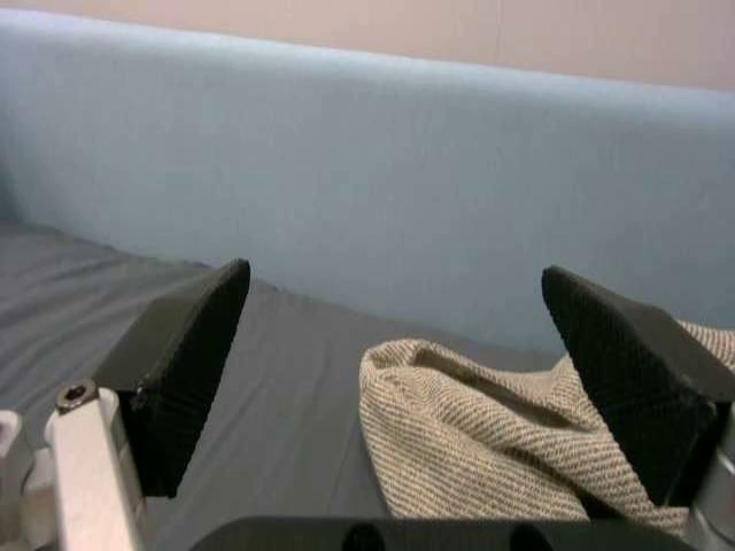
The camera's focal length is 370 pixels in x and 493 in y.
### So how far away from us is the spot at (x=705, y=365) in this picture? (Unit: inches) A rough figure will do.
3in.

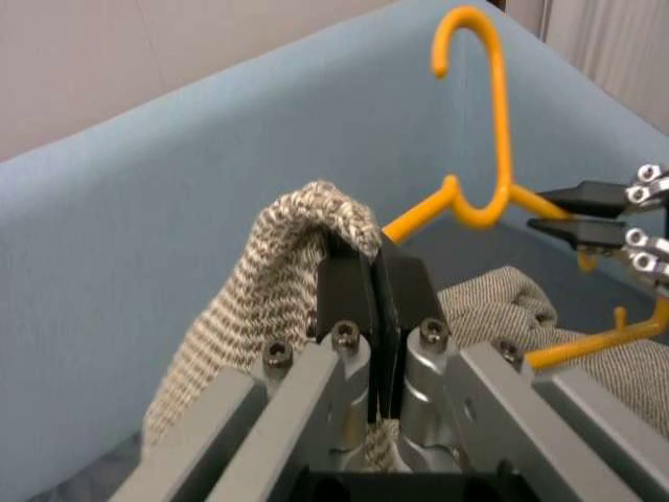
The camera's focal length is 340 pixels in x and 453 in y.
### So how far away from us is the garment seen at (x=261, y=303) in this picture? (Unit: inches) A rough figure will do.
5in.

